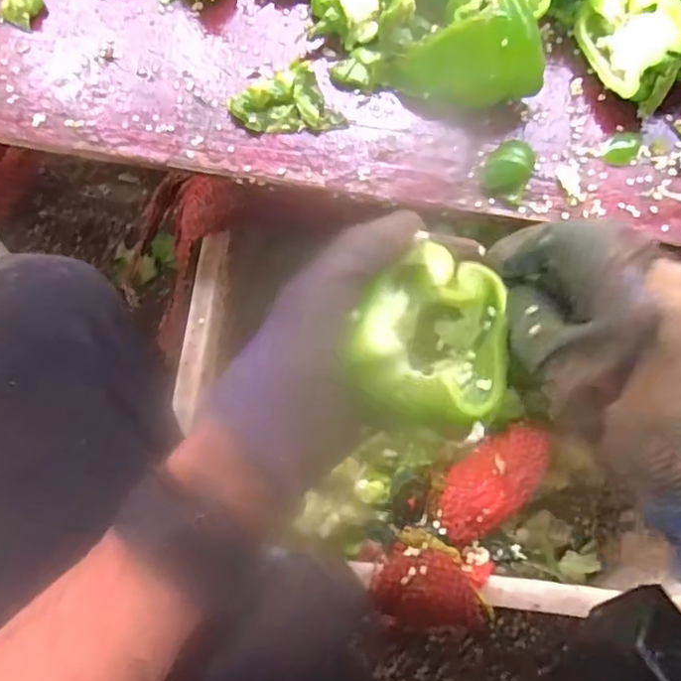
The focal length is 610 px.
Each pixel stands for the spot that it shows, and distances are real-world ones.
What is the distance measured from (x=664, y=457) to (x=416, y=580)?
0.193 metres

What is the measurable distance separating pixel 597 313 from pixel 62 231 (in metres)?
0.751

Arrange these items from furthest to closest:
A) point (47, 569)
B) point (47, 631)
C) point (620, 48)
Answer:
1. point (620, 48)
2. point (47, 569)
3. point (47, 631)

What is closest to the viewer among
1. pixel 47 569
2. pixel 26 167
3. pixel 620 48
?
pixel 47 569

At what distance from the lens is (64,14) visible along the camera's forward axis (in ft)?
1.477

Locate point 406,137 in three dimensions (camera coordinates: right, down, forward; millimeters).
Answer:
(45, -139, 415)

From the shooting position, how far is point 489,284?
1.003ft

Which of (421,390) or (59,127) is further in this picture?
(59,127)

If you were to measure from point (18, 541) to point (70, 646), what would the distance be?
6.0 cm

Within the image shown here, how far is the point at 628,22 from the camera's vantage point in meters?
0.403

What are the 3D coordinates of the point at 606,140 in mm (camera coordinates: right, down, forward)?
(177, -134, 412)

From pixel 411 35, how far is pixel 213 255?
0.216 meters

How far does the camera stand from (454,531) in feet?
1.312

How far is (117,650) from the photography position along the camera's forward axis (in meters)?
0.234

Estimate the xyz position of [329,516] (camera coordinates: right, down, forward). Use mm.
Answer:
(-9, 127, 457)

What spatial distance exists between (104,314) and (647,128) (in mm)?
365

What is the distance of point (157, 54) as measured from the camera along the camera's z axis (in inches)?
17.29

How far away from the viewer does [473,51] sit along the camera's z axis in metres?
0.398

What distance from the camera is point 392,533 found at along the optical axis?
39.4cm

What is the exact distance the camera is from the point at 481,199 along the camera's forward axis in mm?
396

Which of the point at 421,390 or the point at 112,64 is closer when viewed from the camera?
the point at 421,390

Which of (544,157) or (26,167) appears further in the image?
(26,167)
